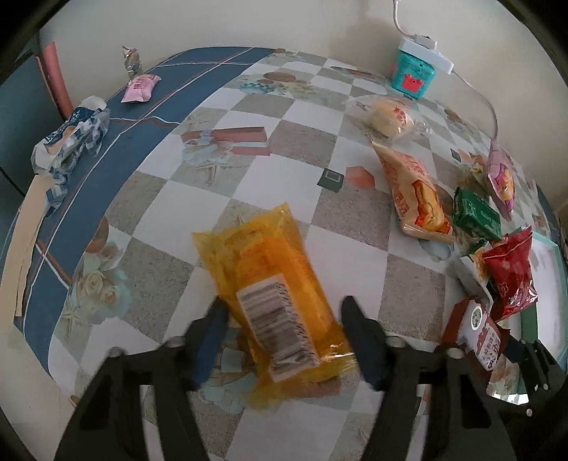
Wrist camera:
### Are the camera and the orange translucent packet at (273, 294) separated by more than 0.069 metres?
Yep.

### I need to know which of the table at (312, 138) and point (392, 84) is farther from the camera.
Point (392, 84) sits farther back.

### i need the depth for the small pink sachet at (139, 87)
It's about 0.217 metres away.

### I'd like the distance from the camera to point (340, 370).
Point (340, 370) sits about 0.119 metres away.

